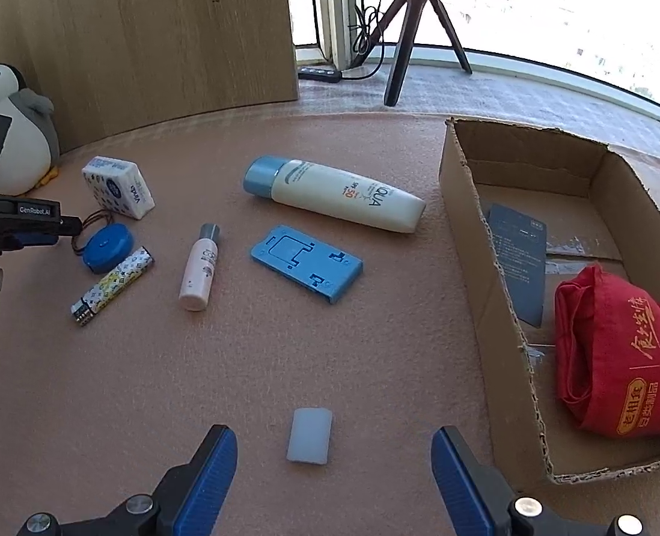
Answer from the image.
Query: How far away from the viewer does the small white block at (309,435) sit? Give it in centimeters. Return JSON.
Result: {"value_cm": 18.0}
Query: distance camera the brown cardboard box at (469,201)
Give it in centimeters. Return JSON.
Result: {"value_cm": 21.3}
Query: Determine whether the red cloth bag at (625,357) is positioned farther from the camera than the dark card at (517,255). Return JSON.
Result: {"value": false}
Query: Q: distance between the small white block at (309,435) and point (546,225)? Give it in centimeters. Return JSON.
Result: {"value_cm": 23.8}
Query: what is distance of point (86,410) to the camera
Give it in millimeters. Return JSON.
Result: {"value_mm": 202}
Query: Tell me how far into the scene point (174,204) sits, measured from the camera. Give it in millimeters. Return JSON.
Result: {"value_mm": 323}
